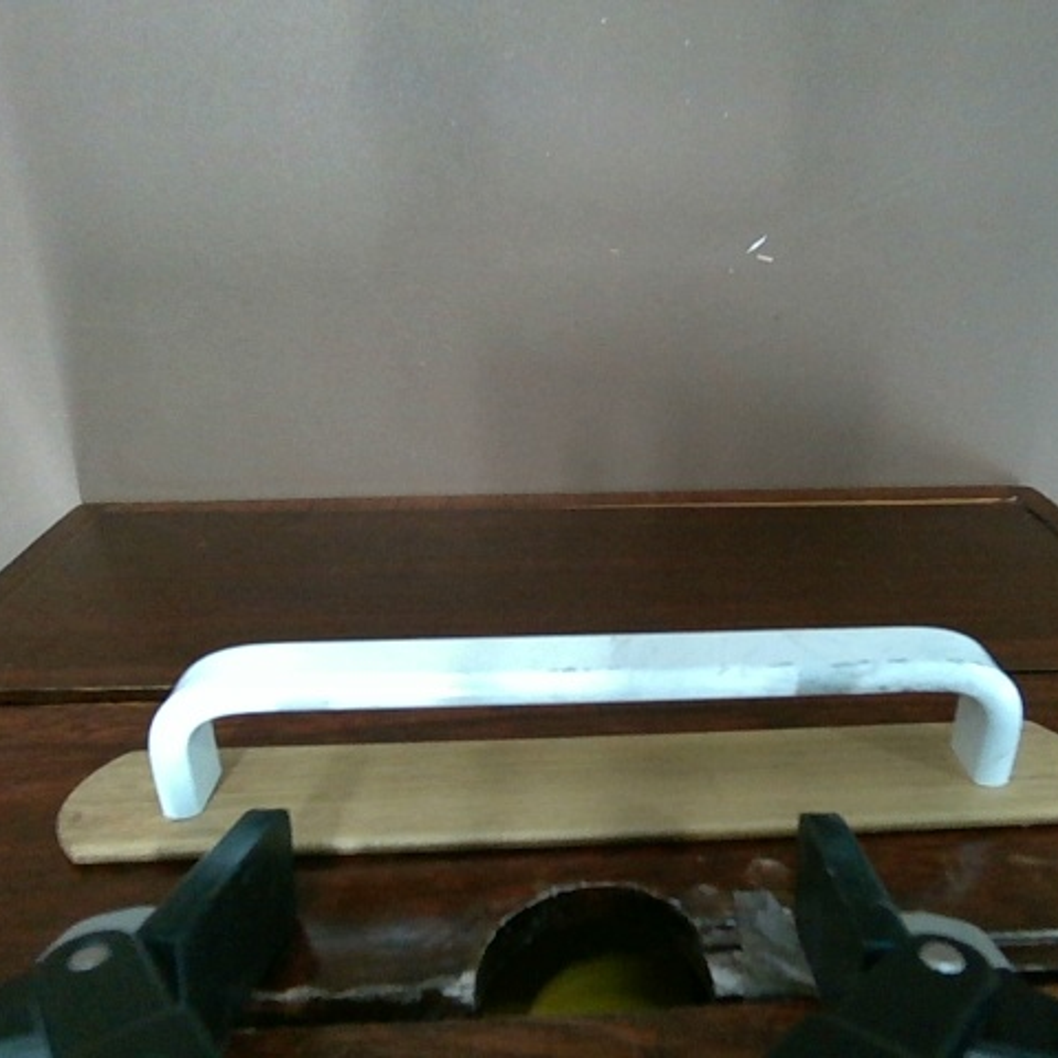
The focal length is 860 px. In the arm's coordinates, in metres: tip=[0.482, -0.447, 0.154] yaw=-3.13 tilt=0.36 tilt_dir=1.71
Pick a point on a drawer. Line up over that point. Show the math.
Drawer: at (552, 583)
Going straight down, the gripper lands at: (546, 861)
Gap right in the image ≈ 0.001 m
Gap up in the image ≈ 0.006 m
Image right, in the arm's axes = (cos(yaw), sin(yaw)) = (cos(-3.13), sin(-3.13)) = (-1.000, -0.012)
Image up, in the arm's axes = (-sin(yaw), cos(yaw)) = (0.012, -1.000)
Move = gap right * image right + gap up * image up = 0.001 * (-1.000, -0.012) + 0.006 * (0.012, -1.000) = (-0.001, -0.006) m
Goal = tip + move = (0.482, -0.447) + (-0.001, -0.006) = (0.481, -0.453) m
Distance to move = sqrt((-0.001)^2 + (-0.006)^2) = 0.006 m
Lined up before moving (within 0.02 m)? 0.006 < 0.02, so yes
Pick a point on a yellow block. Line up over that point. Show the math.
Yellow block: at (605, 984)
Going straight down, the gripper lands at: (546, 861)
Gap right in the image ≈ 0.009 m
Gap up in the image ≈ 0.000 m
Image right, in the arm's axes = (cos(yaw), sin(yaw)) = (cos(-3.13), sin(-3.13)) = (-1.000, -0.012)
Image up, in the arm's axes = (-sin(yaw), cos(yaw)) = (0.012, -1.000)
Move = gap right * image right + gap up * image up = 0.009 * (-1.000, -0.012) + 0.000 * (0.012, -1.000) = (-0.009, 0.000) m
Goal = tip + move = (0.482, -0.447) + (-0.009, 0.000) = (0.473, -0.447) m
Distance to move = sqrt((-0.009)^2 + 0.000^2) = 0.009 m
Lined up before moving (within 0.02 m)? 0.009 < 0.02, so yes
